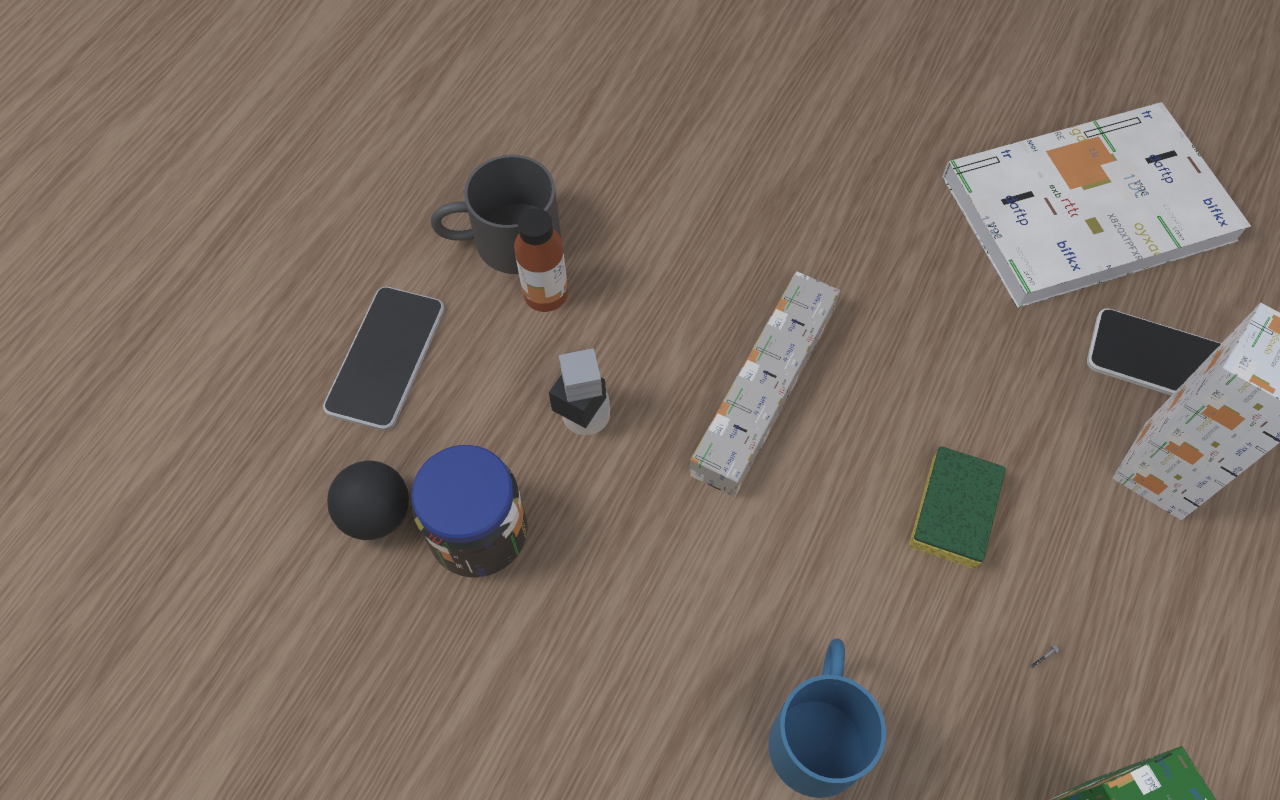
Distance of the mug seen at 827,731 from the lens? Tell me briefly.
Looks like 84.6cm.

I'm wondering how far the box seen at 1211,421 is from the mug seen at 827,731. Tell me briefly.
Just about 37.6cm.

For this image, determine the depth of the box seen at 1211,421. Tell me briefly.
About 81.2cm.

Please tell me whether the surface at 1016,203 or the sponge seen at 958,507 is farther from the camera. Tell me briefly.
The surface at 1016,203 is deeper.

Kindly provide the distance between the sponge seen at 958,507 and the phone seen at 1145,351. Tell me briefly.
Somewhere around 25.5cm.

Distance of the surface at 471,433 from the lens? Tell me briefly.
96.9cm.

